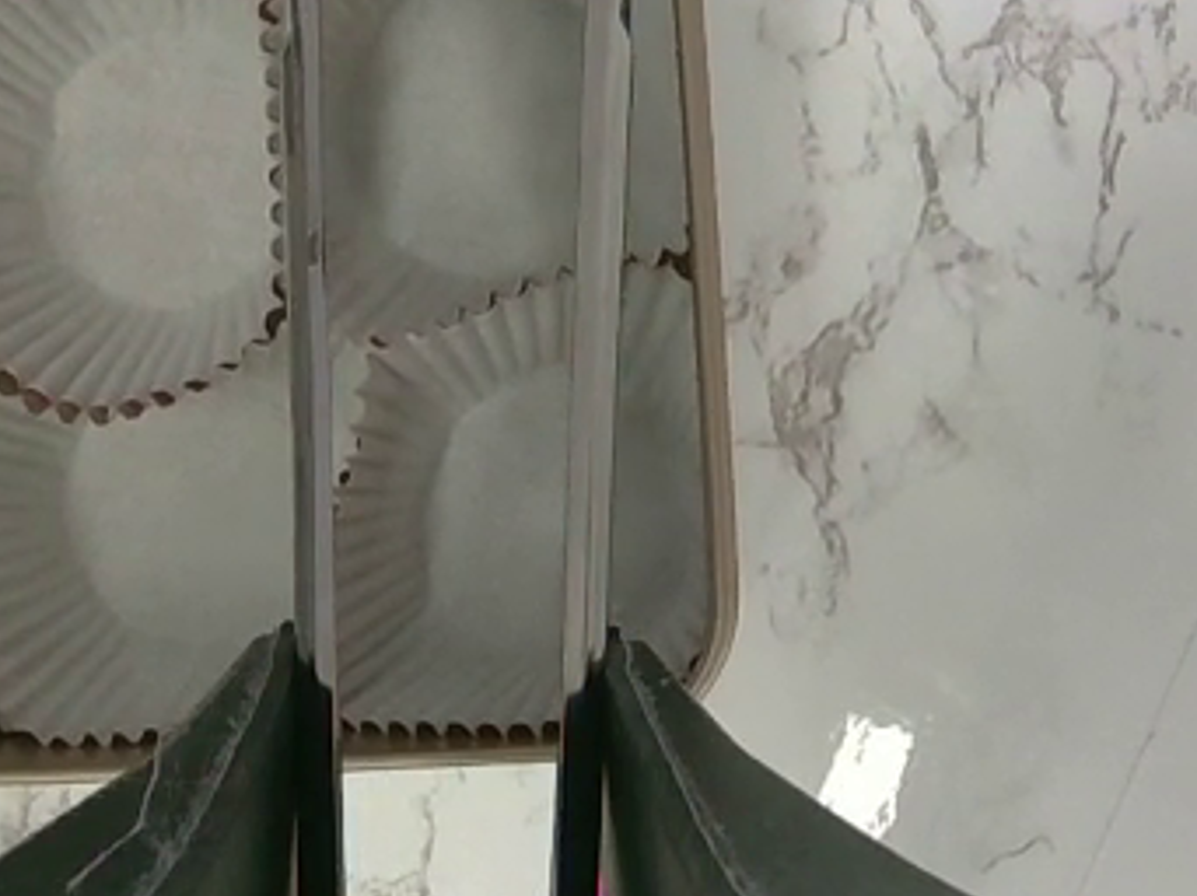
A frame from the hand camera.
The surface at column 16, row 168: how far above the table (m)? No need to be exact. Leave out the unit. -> 0.02
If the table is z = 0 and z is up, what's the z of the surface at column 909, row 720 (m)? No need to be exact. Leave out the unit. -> 0.00
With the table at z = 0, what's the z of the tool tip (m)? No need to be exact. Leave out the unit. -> 0.09
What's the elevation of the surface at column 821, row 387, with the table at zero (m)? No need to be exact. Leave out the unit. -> 0.00
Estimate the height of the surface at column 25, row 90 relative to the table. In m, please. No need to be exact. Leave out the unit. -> 0.02
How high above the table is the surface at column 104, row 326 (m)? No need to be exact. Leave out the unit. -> 0.02
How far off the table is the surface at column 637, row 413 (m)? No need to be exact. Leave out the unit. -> 0.02
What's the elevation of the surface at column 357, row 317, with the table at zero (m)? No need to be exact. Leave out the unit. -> 0.02
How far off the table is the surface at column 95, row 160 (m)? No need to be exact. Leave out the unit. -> 0.02
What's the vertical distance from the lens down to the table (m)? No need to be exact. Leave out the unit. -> 0.24
